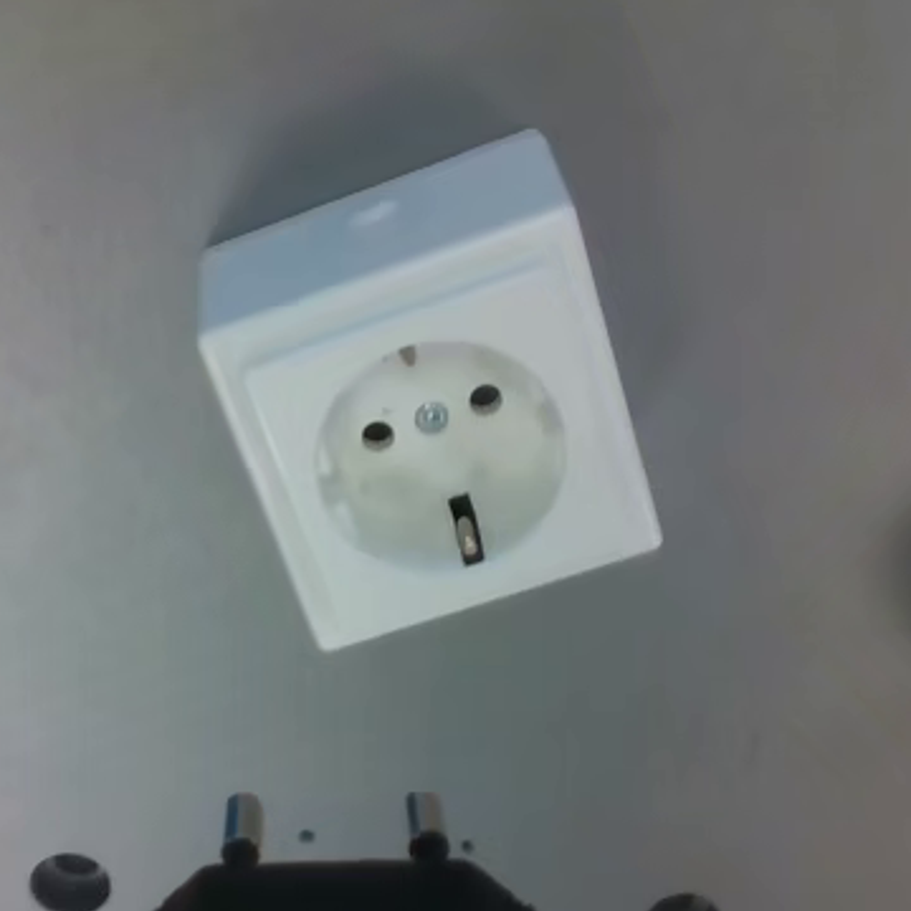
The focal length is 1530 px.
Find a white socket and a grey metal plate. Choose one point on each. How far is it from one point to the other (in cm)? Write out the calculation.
White socket: at (408, 355), depth ≈ 23.8 cm
Grey metal plate: at (49, 651), depth ≈ 31.6 cm
Gap across the image ≈ 8.3 cm
Depth gap = 31.6 - 23.8 = 7.8 cm
Total distance = √(gap across the image² + depth gap²) = √(8.3² + 7.8²) = 11.4 cm
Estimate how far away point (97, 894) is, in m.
0.347
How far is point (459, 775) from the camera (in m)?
0.333
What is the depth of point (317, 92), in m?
0.265
